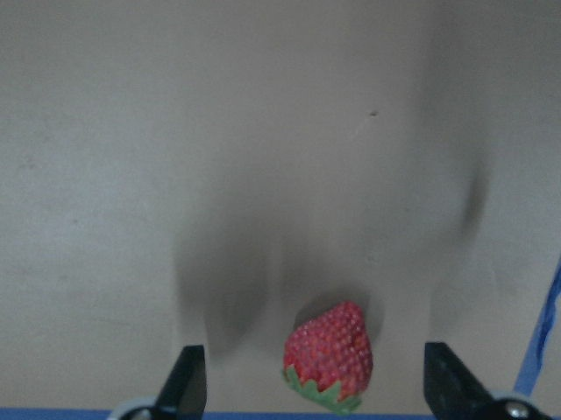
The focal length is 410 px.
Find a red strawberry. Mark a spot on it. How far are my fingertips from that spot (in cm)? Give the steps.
Where the fingertips would meet: pixel (312, 357), depth ≈ 16.0 cm
Red strawberry: pixel (328, 354), depth ≈ 13.9 cm
Ahead = object depth - fingertip depth = 13.9 - 16.0 = -2.1 cm
Right of the fingertips ≈ 0.4 cm
Down from the fingertips ≈ -0.9 cm
Distance = sqrt(ahead^2 + right^2 + down^2) = sqrt((-2.1)^2 + 0.4^2 + (-0.9)^2) = 2.3 cm
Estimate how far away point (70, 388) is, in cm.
16.0
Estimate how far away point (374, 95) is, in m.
0.136
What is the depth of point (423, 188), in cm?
14.9
